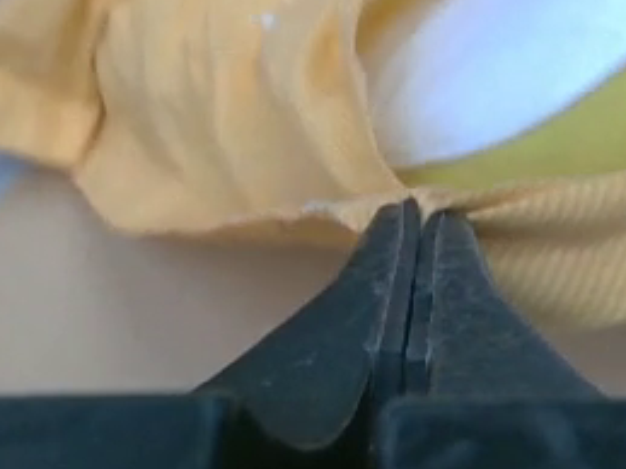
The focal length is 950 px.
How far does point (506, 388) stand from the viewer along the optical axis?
80 millimetres

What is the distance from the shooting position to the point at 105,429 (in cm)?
3.6

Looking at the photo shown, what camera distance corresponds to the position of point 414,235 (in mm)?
129

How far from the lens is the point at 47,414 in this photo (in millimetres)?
36

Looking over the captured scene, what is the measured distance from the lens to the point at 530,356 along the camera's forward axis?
0.286ft

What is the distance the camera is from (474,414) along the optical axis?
0.034 metres

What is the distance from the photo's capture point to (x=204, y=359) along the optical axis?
578 mm

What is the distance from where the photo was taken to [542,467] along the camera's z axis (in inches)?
1.28

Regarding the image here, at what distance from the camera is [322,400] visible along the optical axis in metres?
0.079
